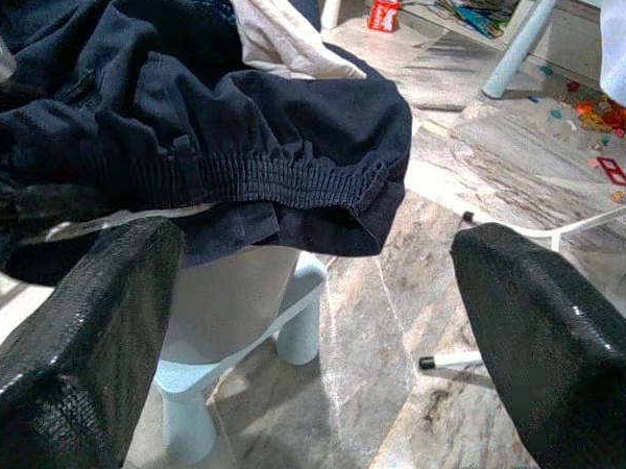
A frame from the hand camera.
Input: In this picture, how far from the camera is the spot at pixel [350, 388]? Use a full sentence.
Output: Relative to the camera, the spot at pixel [350, 388] sits at a depth of 839 mm.
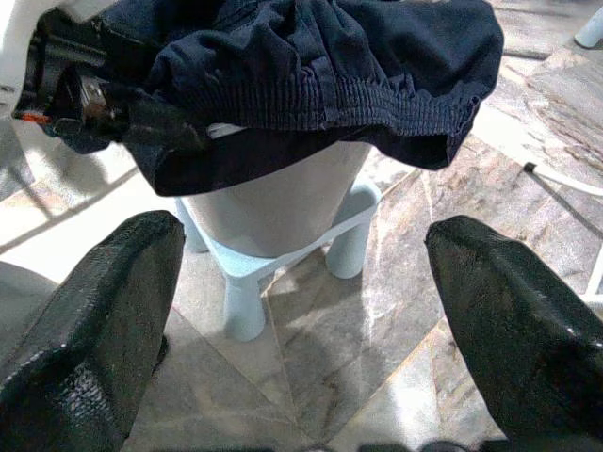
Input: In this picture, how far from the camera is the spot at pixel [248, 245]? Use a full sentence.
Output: Relative to the camera, the spot at pixel [248, 245] sits at a depth of 520 mm.
